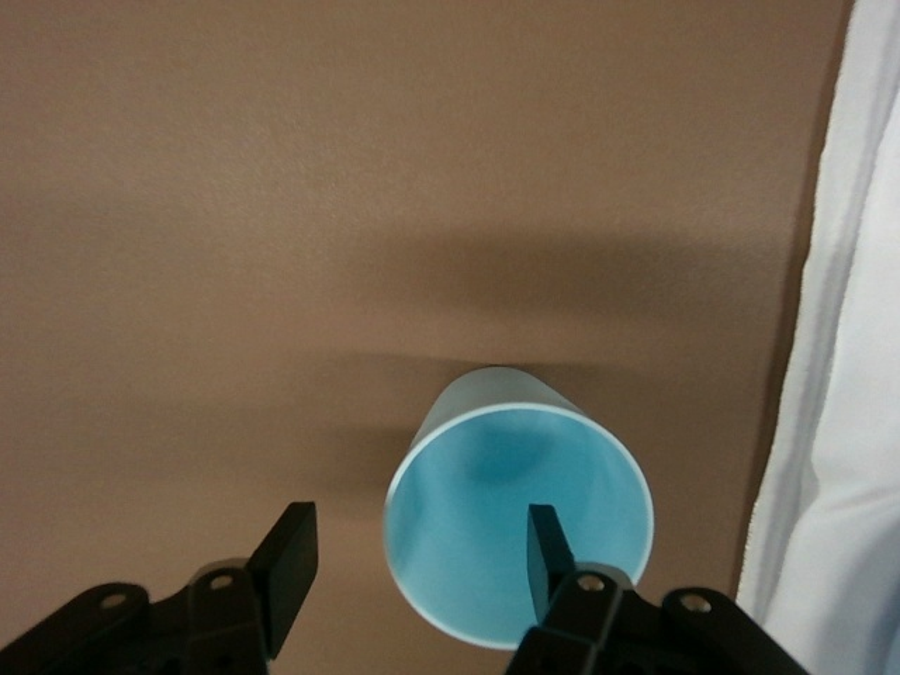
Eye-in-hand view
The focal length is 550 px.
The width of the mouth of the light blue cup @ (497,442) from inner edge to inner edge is 7.2 cm.
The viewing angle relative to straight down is 10°.
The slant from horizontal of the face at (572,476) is 82°.
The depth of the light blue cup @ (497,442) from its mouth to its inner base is 8.5 cm.
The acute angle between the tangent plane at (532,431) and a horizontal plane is 7°.
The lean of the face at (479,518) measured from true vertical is 6°.
